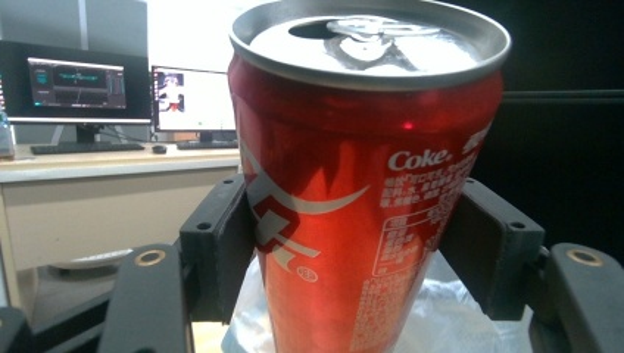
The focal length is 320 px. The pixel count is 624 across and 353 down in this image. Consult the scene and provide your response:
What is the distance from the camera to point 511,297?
75 millimetres

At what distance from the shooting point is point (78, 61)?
151.1 centimetres

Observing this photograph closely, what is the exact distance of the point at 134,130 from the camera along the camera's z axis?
6.353 feet

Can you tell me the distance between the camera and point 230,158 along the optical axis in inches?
64.84

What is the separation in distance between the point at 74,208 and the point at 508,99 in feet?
5.57

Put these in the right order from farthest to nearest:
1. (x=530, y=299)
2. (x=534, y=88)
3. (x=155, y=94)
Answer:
(x=155, y=94), (x=534, y=88), (x=530, y=299)

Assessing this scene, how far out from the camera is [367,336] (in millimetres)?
89

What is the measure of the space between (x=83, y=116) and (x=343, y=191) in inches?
75.15

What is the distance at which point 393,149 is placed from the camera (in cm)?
5.6

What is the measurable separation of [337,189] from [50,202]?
1569mm

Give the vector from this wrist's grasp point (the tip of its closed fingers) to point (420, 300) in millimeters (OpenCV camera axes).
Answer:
(53, 65, 72)

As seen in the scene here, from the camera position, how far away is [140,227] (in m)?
1.46

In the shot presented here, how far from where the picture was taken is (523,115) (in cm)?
105.6

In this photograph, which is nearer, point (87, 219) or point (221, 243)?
point (221, 243)

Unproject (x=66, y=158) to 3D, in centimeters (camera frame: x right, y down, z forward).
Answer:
(-104.3, -8.0, 134.7)

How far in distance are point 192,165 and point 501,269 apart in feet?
5.21

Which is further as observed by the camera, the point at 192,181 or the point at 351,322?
the point at 192,181

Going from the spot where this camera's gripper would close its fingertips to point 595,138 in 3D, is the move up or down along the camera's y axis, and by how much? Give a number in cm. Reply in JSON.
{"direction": "up", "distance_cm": 11.8}

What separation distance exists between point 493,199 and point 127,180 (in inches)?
61.33

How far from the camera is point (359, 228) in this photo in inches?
2.64

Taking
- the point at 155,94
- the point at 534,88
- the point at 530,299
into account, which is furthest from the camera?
the point at 155,94

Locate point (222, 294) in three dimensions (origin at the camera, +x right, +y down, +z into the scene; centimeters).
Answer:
(-2.1, 2.8, 7.5)

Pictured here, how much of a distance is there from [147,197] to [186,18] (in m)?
1.37

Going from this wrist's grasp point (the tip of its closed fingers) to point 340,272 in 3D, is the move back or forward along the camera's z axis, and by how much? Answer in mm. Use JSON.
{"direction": "back", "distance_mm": 39}

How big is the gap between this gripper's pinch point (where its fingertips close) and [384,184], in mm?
53

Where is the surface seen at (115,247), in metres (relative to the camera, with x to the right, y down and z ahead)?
(-0.883, 0.319, 1.424)

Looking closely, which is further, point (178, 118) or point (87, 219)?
point (178, 118)
